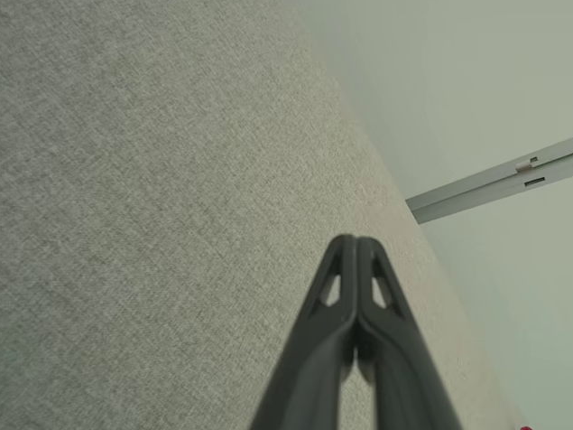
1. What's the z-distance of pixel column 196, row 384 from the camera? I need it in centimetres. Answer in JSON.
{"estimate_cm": 17.3}
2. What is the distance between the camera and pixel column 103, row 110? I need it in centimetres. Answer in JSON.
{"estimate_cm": 18.1}
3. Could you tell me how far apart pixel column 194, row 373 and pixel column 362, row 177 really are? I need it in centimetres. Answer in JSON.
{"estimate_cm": 23.1}
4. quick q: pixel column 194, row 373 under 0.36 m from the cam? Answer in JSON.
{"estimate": true}
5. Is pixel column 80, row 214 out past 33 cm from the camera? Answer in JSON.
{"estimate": false}
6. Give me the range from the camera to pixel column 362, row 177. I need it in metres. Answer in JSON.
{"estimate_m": 0.363}
